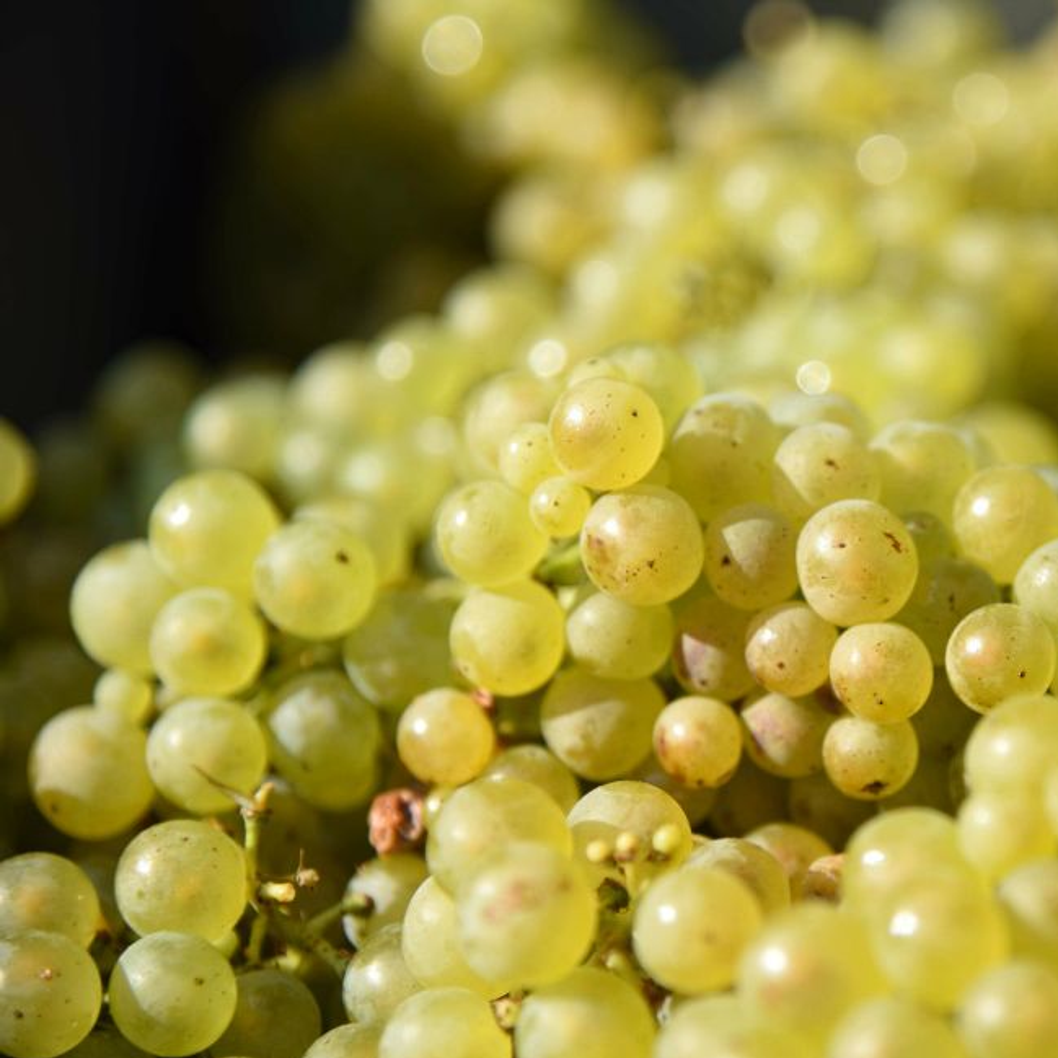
**Question:** From this vantage point, how far off is the grape seen at (171, 993)?
**Answer:** I'd estimate 246 millimetres.

**Question:** how far apart the grape seen at (171, 993) and the point at (515, 524)
**Answer:** My estimate is 60 millimetres.

**Question:** camera to the point at (623, 411) distance pls
**Answer:** The point at (623, 411) sits about 254 millimetres away.

**Question:** distance camera the point at (61, 938)
**Answer:** Depth: 251 millimetres.

**Question:** So how far away from us is the point at (18, 886) in this picture?
**Answer:** Depth: 255 millimetres.

**Question:** What's the camera's distance to the point at (515, 524)?
**Answer:** Roughly 261 millimetres.

